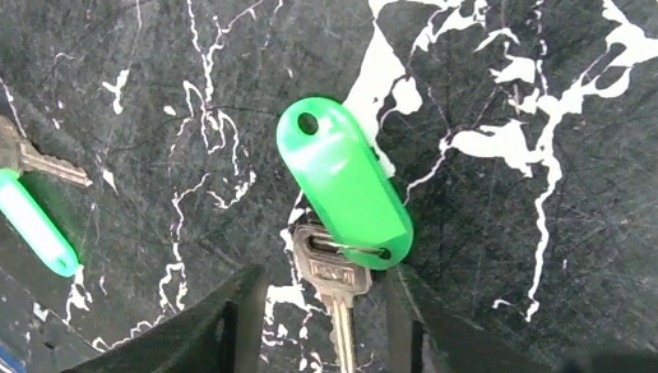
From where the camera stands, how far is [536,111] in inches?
4.55

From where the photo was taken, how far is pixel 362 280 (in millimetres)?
153

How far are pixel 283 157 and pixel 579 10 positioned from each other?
75mm

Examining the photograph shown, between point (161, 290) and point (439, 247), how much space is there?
0.370ft

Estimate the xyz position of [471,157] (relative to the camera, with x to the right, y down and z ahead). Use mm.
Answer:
(33, -7, 127)

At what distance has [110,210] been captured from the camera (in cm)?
19.8

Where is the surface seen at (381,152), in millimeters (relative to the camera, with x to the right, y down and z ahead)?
(13, -8, 137)

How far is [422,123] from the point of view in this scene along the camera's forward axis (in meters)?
0.13

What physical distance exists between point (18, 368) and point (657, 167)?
31.4cm

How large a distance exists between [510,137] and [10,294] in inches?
9.74

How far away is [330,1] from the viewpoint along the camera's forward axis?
12.7cm

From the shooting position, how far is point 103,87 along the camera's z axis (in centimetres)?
17.3

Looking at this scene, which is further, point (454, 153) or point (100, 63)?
point (100, 63)

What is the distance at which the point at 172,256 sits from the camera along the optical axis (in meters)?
0.19

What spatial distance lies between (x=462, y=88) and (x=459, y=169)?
0.02 meters

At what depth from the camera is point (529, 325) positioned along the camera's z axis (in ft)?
0.45

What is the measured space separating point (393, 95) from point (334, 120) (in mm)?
16

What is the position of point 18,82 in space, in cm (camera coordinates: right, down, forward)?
(-10.4, -3.5, 19.1)

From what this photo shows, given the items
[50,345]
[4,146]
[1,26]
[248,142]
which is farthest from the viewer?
[50,345]

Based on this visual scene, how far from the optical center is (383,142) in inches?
5.34

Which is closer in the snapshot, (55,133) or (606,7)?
(606,7)

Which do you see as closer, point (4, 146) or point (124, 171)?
point (124, 171)

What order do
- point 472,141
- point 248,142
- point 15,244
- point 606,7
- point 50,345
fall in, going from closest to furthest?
point 606,7 → point 472,141 → point 248,142 → point 15,244 → point 50,345
